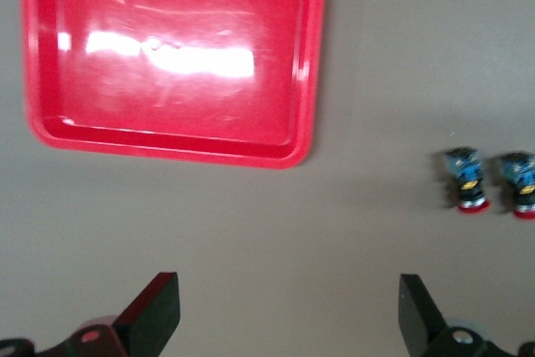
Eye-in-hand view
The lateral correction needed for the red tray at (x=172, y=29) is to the left.
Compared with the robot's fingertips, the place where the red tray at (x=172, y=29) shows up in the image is higher.
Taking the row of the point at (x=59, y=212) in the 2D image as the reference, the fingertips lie below it.
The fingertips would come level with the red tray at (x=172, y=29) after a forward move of 11.6 in.
